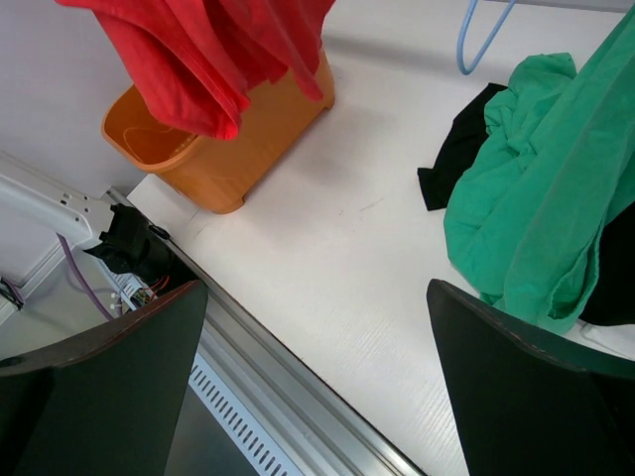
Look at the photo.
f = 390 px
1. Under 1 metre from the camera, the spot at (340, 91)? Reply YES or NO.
YES
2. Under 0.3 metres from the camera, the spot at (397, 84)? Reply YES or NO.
NO
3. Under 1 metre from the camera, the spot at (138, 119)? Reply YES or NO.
YES
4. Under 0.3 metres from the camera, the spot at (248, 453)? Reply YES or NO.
NO
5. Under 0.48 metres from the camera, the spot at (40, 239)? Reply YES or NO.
NO
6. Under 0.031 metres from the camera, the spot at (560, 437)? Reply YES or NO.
NO
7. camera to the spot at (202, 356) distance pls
The depth is 0.56 metres.
